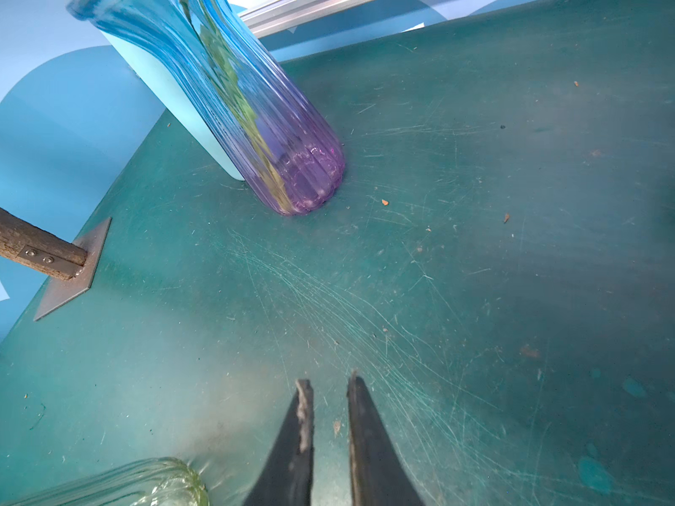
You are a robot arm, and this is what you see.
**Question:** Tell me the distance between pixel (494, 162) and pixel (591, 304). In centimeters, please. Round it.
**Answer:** The distance is about 12 cm.

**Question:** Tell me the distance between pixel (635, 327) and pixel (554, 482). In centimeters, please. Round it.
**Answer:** The distance is about 9 cm.

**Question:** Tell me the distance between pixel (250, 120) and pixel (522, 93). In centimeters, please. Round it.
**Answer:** The distance is about 25 cm.

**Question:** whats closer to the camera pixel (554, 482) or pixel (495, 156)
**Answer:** Should be pixel (554, 482).

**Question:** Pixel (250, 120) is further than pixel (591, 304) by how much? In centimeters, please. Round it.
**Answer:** Pixel (250, 120) is farther by 5 cm.

